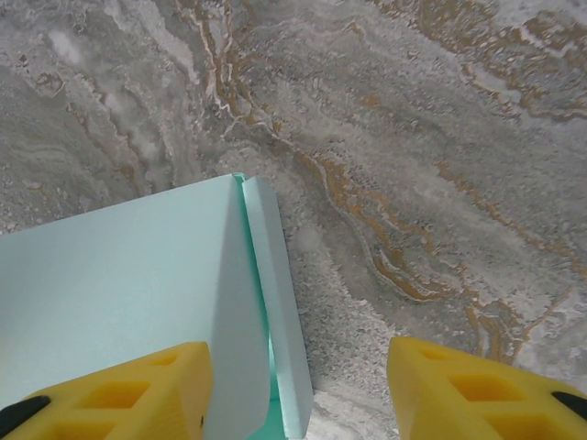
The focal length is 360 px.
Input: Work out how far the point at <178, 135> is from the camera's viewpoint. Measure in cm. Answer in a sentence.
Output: Seen from the camera, the point at <178, 135> lies at a depth of 20.0 cm.
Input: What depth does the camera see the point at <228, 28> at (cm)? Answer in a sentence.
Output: Looking through the camera, the point at <228, 28> is about 19.8 cm away.
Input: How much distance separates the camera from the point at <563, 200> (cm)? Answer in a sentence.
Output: From where the picture was taken, the point at <563, 200> is about 15.1 cm away.
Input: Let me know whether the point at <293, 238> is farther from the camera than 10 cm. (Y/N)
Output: Y.
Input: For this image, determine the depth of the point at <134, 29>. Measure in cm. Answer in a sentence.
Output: The z-distance from the camera to the point at <134, 29> is 21.4 cm.
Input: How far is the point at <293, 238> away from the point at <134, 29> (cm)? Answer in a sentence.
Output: The point at <293, 238> and the point at <134, 29> sit about 16.1 cm from each other.
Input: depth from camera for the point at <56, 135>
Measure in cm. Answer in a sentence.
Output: The camera is separated from the point at <56, 135> by 22.2 cm.
